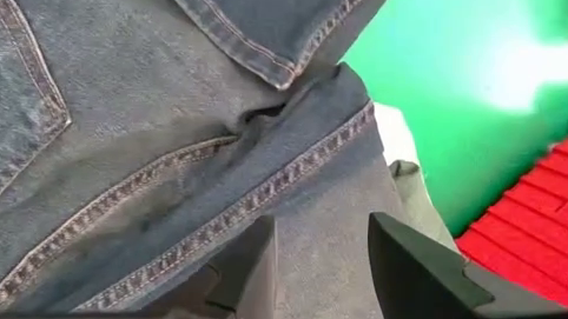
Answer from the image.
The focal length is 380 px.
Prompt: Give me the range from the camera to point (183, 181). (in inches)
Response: 9 inches

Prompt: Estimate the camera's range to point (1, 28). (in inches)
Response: 7 inches

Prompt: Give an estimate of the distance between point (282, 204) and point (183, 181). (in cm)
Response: 6 centimeters

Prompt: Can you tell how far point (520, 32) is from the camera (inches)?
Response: 16 inches

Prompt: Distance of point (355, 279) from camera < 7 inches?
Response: no

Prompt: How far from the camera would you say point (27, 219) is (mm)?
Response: 216 millimeters

